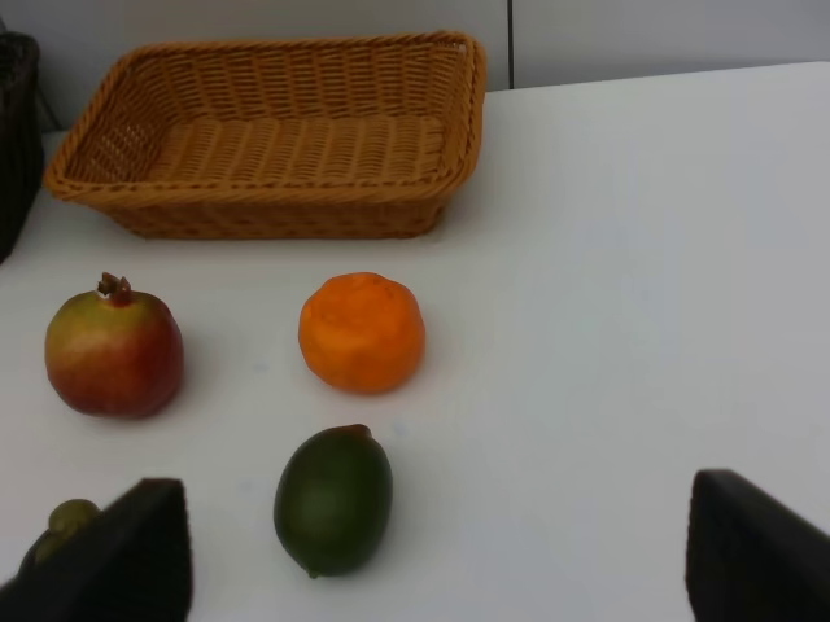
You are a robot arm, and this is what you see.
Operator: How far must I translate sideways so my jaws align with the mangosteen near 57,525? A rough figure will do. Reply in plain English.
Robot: Seen from the wrist camera, the mangosteen near 57,525 is offset from the fingertips by 17 cm left.
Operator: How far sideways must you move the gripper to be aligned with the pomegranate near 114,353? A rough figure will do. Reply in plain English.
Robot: For the fingers to line up with the pomegranate near 114,353, the hand should shift 16 cm left.
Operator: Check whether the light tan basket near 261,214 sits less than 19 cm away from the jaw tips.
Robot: nope
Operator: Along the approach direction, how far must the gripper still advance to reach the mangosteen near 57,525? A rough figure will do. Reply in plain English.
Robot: Counting only the direction the gripper points, the mangosteen near 57,525 is ahead of the jaw tips by 20 cm.
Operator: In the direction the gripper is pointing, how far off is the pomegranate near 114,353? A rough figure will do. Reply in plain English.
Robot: The approach-axis offset between the TCP and the pomegranate near 114,353 is 29 cm.
